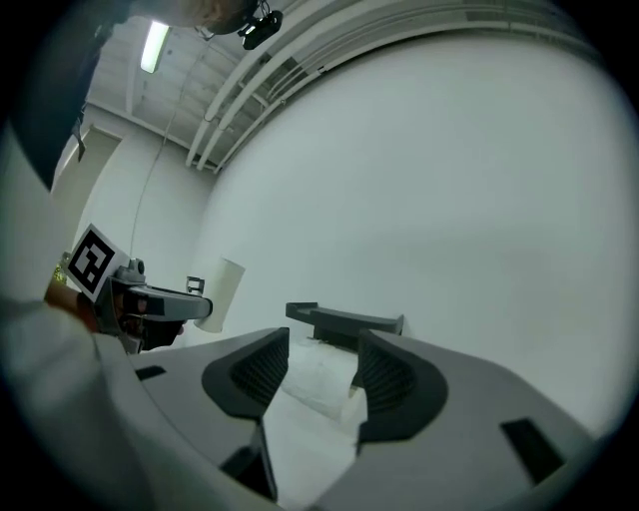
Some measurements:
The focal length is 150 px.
What's the extra depth of the spot at pixel (337,306) beyond the holder at (345,322), in centimeters? Reply in plain English.

11.3 cm behind.

What's the extra depth of the spot at pixel (204,242) beyond the spot at pixel (403,206), in centimeters? Reply in plain English.

95.9 cm behind.

What's the extra depth of the spot at pixel (433,156) beyond the spot at pixel (460,291), in centimeters? Reply in plain English.

6.5 cm behind.

Estimate depth: the spot at pixel (372,167). Give it in centimeters. Reply in plain English.

Around 32.4 cm.

Estimate the true distance between the spot at pixel (433,156) and the holder at (345,322). Give it in centimeters. Reply in plain English.

~36.1 cm

Is the spot at pixel (301,250) more than 76 cm from where the picture was taken? Write 1 for yes and 0 for no.

0

